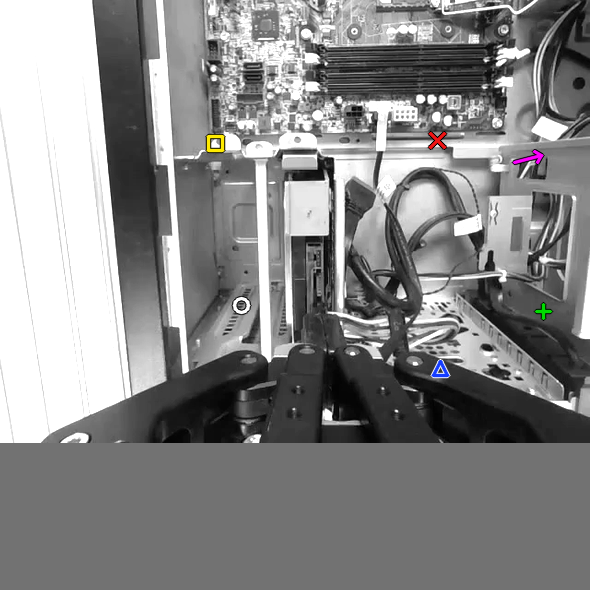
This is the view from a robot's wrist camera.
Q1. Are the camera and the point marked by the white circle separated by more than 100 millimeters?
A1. Yep

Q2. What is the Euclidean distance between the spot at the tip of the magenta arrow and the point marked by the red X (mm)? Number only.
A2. 83

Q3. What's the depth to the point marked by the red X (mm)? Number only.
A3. 319

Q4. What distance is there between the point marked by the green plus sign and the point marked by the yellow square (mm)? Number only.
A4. 245

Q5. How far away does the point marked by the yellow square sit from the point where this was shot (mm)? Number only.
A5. 173

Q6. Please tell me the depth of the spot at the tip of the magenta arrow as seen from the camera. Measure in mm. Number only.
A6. 258

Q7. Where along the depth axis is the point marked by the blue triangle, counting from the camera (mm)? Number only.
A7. 105

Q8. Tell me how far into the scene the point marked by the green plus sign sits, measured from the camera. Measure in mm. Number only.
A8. 250

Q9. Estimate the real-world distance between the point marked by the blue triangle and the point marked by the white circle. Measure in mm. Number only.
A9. 205

